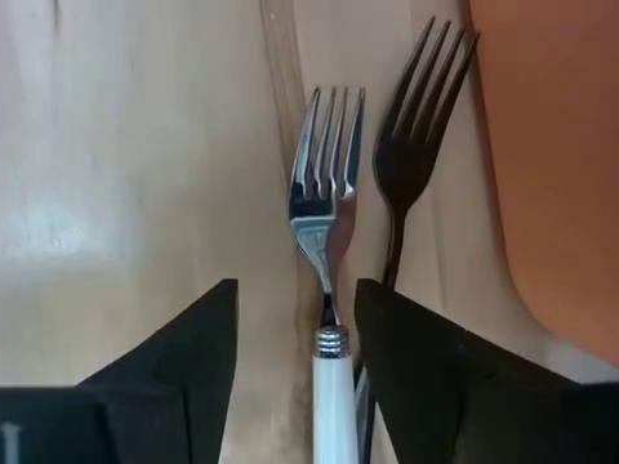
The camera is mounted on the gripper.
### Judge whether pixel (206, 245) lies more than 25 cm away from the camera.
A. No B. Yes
A

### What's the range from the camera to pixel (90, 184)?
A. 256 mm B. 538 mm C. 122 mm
C

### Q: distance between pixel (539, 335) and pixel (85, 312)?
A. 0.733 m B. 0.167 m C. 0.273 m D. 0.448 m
B

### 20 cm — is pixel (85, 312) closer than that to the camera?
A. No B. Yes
B

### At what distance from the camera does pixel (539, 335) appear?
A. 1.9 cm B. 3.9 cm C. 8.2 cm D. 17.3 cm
D

